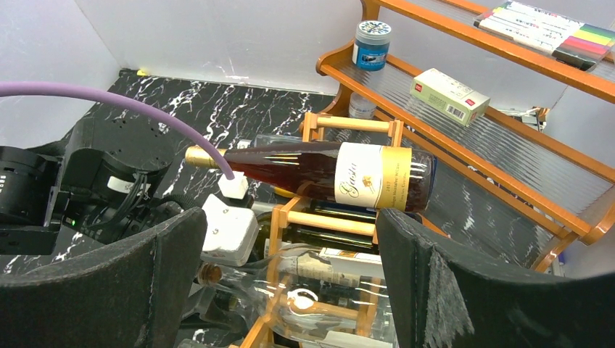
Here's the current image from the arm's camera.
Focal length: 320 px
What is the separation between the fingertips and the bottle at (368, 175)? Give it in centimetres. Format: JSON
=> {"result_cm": 21.1}
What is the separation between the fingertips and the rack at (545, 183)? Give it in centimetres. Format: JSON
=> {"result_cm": 43.1}
